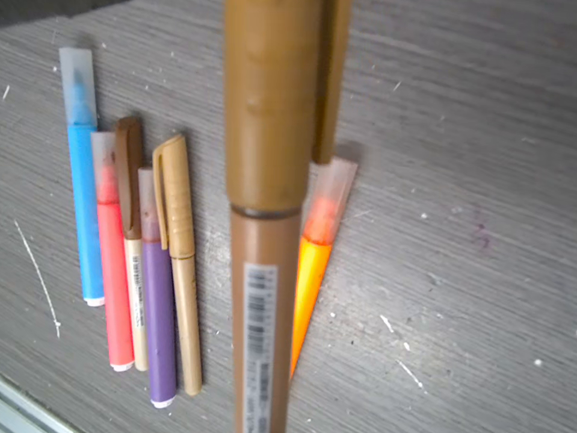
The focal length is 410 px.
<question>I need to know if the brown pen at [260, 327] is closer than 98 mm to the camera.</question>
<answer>Yes</answer>
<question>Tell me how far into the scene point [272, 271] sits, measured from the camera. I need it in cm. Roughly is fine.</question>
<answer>6 cm</answer>
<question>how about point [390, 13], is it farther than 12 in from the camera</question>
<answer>No</answer>
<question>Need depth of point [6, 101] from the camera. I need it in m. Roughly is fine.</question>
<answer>0.24 m</answer>
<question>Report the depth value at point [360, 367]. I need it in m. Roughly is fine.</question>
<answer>0.20 m</answer>
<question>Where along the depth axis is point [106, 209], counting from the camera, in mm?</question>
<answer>214 mm</answer>
